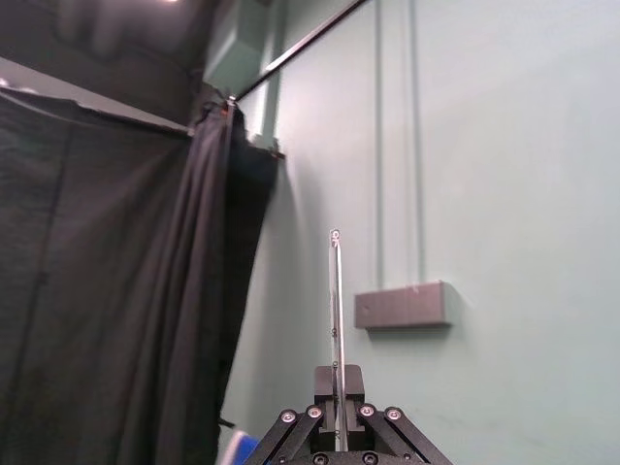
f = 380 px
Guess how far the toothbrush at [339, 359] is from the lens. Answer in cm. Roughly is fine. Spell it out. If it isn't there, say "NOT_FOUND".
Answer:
NOT_FOUND
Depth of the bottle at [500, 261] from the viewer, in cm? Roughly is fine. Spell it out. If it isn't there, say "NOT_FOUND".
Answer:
NOT_FOUND
Point to a wall. If it isn't there, say "NOT_FOUND".
Answer:
[505, 146]
